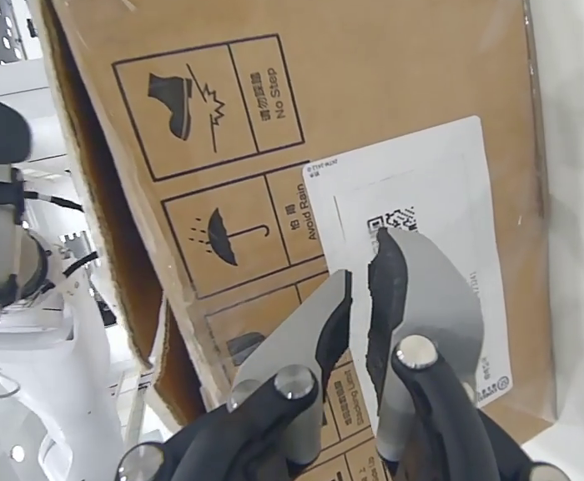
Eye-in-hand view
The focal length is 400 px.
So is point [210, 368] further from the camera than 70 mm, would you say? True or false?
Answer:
true
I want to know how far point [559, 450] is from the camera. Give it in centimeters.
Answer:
approx. 20.0 cm
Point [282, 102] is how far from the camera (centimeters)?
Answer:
approx. 13.2 cm
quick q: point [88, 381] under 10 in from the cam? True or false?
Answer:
false
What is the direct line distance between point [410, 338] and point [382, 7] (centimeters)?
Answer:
approx. 11.4 cm
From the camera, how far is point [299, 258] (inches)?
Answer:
approx. 5.7 in
